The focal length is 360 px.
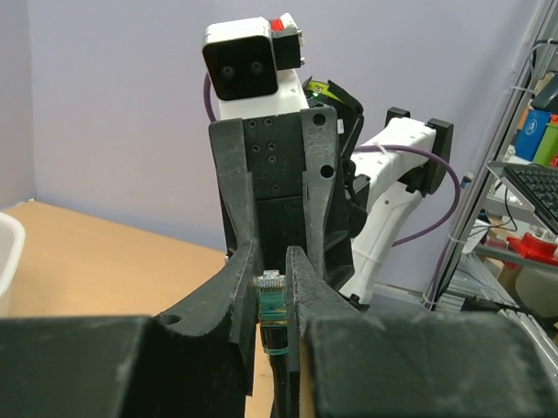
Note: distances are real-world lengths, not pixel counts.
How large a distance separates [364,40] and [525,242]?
1.069 meters

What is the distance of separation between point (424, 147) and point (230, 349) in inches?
17.88

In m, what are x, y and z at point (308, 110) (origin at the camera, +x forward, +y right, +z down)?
(0.207, 0.017, -0.057)

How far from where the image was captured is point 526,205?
56.6 cm

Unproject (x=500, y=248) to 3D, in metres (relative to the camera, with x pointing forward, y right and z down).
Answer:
(1.301, 0.820, 0.146)

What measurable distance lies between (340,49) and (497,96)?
1.061 feet

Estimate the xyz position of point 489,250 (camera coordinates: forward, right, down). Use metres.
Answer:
(1.250, 0.748, 0.147)

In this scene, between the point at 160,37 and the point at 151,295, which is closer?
the point at 151,295

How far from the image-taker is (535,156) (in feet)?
11.167

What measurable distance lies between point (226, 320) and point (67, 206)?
1036mm

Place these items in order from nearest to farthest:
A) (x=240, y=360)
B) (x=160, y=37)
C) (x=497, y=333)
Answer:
(x=497, y=333)
(x=240, y=360)
(x=160, y=37)

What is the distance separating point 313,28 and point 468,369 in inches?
30.37

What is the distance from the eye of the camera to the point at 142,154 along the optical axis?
871mm

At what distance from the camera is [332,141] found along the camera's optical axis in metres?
0.201

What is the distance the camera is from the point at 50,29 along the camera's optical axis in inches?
31.41

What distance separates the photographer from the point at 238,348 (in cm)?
8.5

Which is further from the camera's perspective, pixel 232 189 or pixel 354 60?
pixel 354 60

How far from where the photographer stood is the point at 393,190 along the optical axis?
528 millimetres

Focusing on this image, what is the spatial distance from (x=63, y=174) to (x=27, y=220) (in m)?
0.168

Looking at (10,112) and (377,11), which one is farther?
(10,112)

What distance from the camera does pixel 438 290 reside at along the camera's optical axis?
2.704 ft

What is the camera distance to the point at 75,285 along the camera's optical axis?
645mm

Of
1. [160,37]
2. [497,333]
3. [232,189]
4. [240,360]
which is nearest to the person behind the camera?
[497,333]
